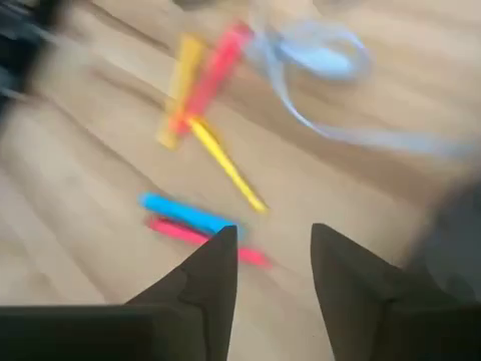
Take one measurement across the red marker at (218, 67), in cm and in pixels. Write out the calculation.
Physical span ~ 14.1 cm
Edges: (177, 133), (245, 24)
Span in the image = sqrt((245 - 177)**2 + (133 - 24)**2) = 128 px
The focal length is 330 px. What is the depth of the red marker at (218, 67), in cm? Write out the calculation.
Distance from the camera = focal length * physical span / span in the image = 330 * 14.1 / 128 = 36.4 cm
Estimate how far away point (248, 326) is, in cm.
28.6
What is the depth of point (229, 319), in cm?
8.6
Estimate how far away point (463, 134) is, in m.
0.244
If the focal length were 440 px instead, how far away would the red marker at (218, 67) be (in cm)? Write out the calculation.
Distance from the camera = focal length * physical span / span in the image = 440 * 14.1 / 128 = 48.5 cm
